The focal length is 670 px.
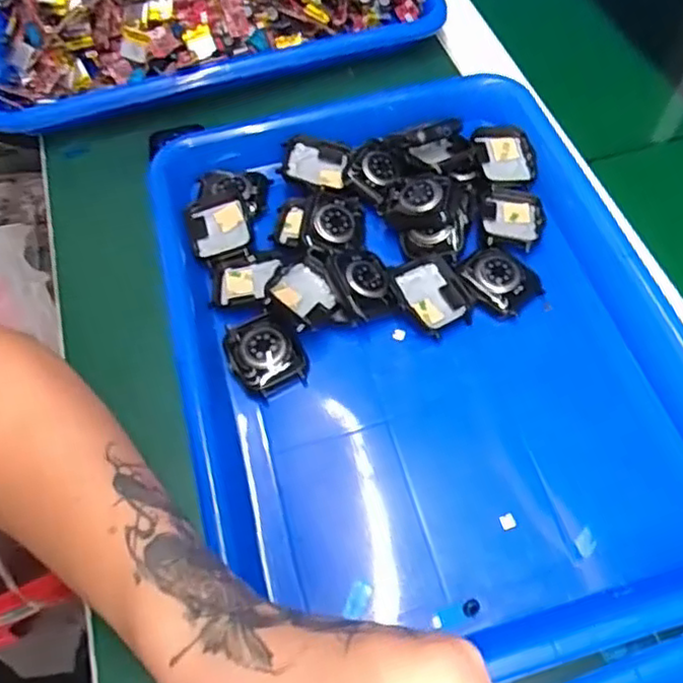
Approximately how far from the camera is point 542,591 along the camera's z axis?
303mm

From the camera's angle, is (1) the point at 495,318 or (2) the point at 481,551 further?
(1) the point at 495,318

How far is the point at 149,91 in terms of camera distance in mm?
437

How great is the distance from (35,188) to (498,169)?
1.229 meters

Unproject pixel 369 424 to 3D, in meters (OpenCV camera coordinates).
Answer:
(0.015, 0.042, 0.347)

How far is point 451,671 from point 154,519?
0.114 m

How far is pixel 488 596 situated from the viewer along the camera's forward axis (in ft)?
0.997

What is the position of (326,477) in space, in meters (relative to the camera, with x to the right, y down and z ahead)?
(-0.007, 0.067, 0.336)

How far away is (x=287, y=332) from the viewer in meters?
0.364

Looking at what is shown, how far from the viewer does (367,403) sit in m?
0.352

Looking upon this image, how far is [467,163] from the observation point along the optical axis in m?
0.404

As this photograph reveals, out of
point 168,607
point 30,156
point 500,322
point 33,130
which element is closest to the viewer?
point 168,607

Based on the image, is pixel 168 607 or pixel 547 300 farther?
pixel 547 300

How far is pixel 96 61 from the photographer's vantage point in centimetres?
46.1

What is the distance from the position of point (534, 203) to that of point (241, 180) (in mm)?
182

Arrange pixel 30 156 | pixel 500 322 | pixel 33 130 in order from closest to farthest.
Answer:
1. pixel 500 322
2. pixel 33 130
3. pixel 30 156

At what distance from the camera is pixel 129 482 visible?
261 millimetres

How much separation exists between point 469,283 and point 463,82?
0.146 metres

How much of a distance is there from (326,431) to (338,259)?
0.314ft

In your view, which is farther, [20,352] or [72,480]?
[20,352]

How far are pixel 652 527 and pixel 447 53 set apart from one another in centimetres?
35.4

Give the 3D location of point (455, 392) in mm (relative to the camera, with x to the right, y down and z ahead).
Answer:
(59, 26, 351)

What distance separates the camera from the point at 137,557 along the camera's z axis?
23.3cm
